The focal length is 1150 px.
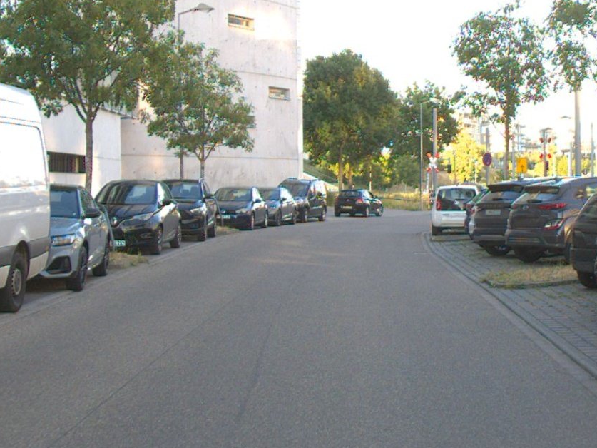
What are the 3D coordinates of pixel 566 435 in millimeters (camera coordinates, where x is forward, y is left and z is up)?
(7188, -1689, -1267)

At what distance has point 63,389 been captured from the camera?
28.5ft

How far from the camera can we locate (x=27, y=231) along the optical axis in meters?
13.9

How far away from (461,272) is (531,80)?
590 inches

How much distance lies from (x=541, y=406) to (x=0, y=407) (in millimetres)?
3725

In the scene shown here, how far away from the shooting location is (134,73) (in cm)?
2069

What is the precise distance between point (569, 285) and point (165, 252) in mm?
11050

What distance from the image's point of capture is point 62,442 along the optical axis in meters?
7.00

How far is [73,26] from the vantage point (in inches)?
810

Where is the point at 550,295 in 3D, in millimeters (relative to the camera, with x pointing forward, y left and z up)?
(15389, -3409, -929)

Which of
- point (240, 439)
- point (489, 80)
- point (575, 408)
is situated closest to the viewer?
point (240, 439)

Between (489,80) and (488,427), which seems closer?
(488,427)

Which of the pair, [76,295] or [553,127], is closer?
[76,295]

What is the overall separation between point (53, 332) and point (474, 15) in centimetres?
2379

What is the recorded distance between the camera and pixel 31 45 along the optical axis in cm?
2098

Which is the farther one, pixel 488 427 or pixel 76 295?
pixel 76 295

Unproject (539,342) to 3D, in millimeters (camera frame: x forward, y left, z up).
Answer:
(11321, -2391, -1122)

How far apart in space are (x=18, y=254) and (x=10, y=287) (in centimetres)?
38

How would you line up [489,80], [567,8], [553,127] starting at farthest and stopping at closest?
1. [553,127]
2. [489,80]
3. [567,8]

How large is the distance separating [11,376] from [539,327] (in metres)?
5.93

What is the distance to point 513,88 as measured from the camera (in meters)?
32.8

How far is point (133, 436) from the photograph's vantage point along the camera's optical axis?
7.07 m

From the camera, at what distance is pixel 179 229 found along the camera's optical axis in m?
27.8
